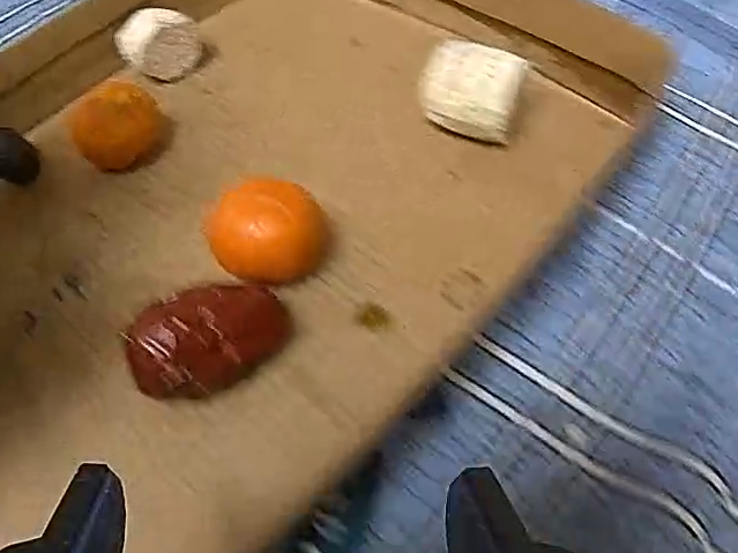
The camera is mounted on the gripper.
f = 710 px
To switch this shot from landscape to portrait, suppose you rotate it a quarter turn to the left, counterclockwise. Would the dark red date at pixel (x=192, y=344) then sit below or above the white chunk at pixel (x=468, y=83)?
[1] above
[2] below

2

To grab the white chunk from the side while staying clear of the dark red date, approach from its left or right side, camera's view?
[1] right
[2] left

1

